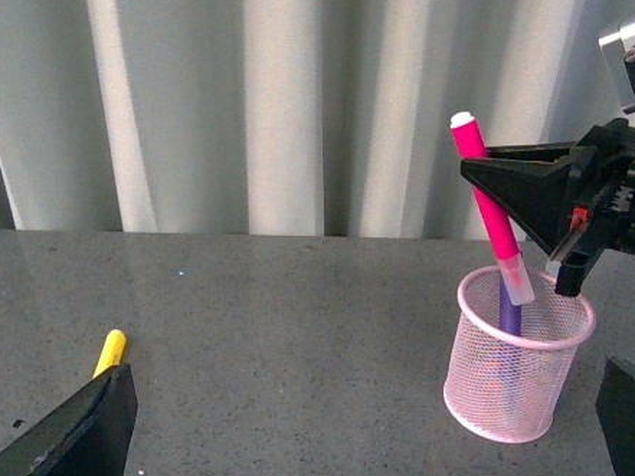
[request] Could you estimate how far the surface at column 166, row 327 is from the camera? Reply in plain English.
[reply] The camera is 50.5cm from the surface at column 166, row 327.
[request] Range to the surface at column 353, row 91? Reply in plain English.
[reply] About 61.5cm from the camera.
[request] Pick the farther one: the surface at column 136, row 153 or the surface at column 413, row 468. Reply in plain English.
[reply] I think the surface at column 136, row 153.
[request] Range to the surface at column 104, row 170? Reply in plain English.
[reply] About 66.4cm.
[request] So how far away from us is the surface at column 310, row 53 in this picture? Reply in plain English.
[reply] Roughly 55.2cm from the viewpoint.
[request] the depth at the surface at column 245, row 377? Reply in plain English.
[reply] The depth is 45.2cm.
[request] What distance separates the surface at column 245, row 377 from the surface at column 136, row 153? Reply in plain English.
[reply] ~28.0cm
